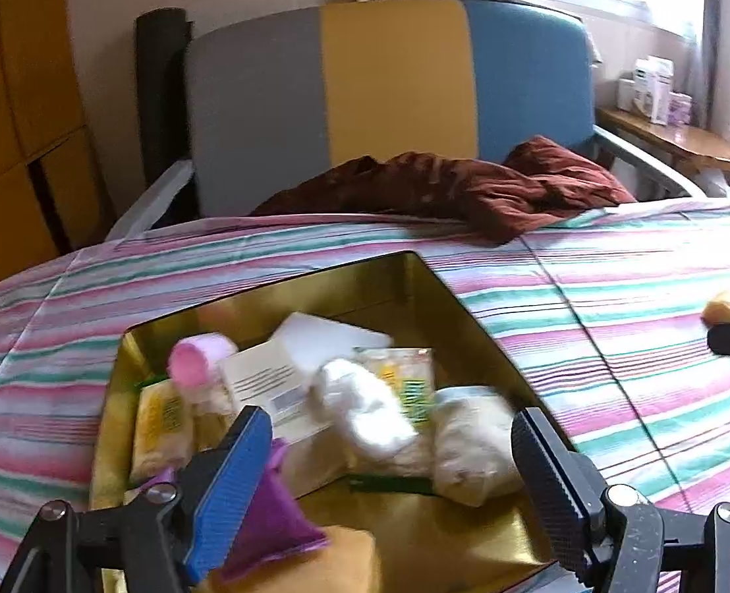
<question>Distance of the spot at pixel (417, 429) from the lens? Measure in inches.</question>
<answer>9.6 in.</answer>
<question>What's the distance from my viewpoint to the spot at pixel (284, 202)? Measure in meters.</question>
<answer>About 0.757 m.</answer>
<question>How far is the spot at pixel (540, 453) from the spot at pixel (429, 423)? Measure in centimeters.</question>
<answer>It's about 16.3 cm.</answer>
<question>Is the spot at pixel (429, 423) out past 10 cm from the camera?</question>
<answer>Yes</answer>
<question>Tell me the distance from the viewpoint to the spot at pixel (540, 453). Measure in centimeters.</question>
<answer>Depth: 9.0 cm.</answer>
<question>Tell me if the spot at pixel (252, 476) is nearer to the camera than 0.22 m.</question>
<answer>Yes</answer>
